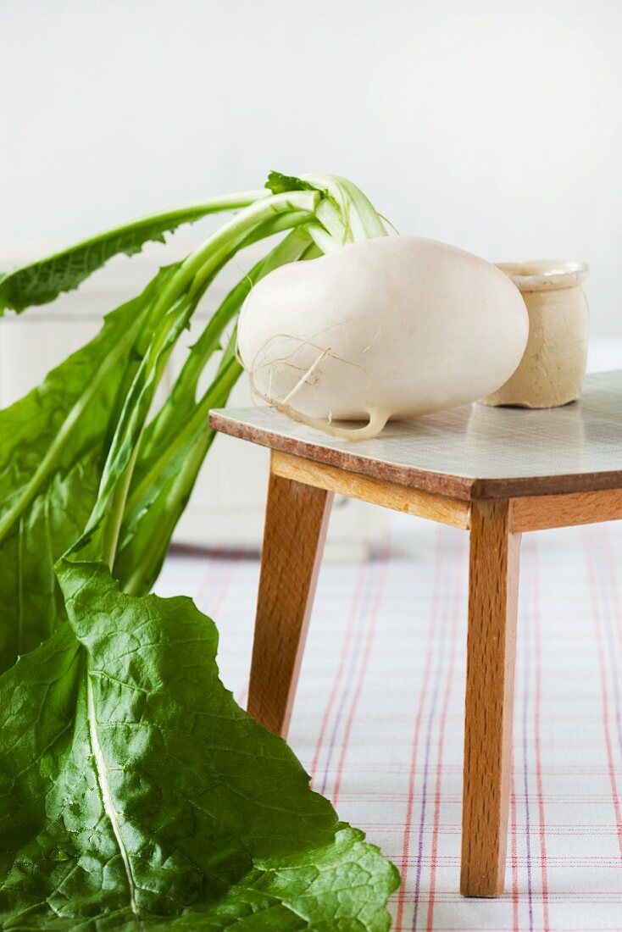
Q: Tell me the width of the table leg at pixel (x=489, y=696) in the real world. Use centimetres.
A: ~1.6 centimeters
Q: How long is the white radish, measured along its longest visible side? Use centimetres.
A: ~11.1 centimeters
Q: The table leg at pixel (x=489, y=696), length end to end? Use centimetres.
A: ~14.3 centimeters
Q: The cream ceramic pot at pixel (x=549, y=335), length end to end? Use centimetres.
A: ~5.9 centimeters
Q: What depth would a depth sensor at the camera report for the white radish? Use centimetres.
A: ~73.0 centimeters
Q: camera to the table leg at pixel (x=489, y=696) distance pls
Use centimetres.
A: ~71.0 centimeters
